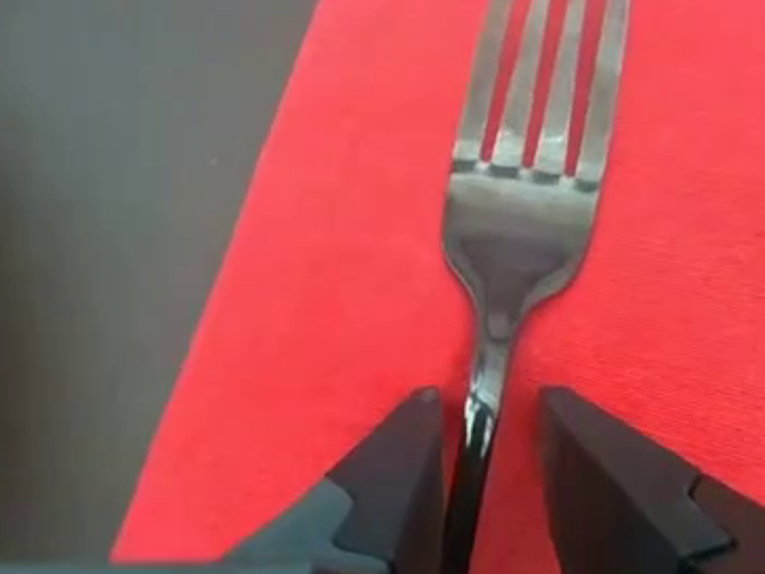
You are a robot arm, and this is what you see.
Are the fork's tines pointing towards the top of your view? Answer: Yes, they are.
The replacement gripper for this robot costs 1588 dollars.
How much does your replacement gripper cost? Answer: The replacement gripper costs 1588 dollars.
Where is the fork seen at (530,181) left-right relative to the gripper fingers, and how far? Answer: right by 4 millimeters
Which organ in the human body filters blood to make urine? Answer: The kidney.
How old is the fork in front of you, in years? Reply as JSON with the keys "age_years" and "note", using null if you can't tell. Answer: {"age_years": null, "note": "I can't tell the fork's age from the photo."}
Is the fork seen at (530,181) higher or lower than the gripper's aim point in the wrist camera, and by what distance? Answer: up by 36 millimeters
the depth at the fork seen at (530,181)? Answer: 113 millimeters
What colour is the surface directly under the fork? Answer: The surface under the fork is red.
